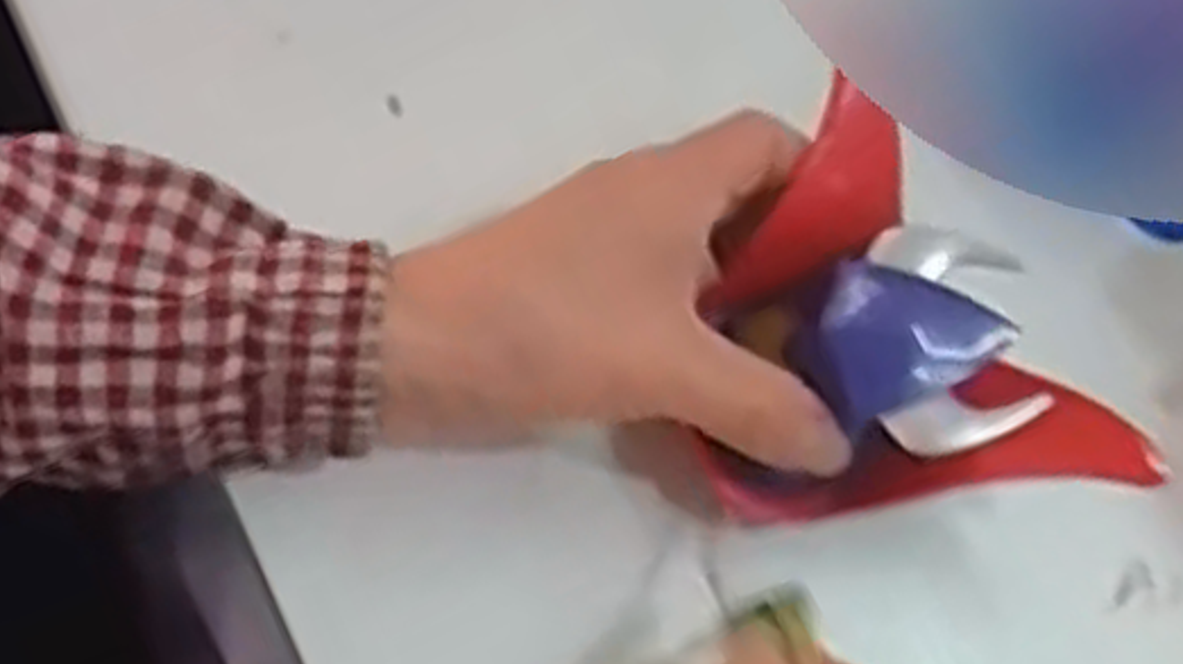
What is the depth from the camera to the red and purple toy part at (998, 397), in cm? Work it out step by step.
Edge pixels: (690, 450), (1155, 447)
Actual span across the view ≈ 12.1 cm
Span in pixels = √((1155 - 690)² + (450 - 447)²) = 465 px
Focal length ≈ 1560 px
Distance = focal length × actual span / span in pixels = 1560 × 12.1 / 465 = 40.6 cm
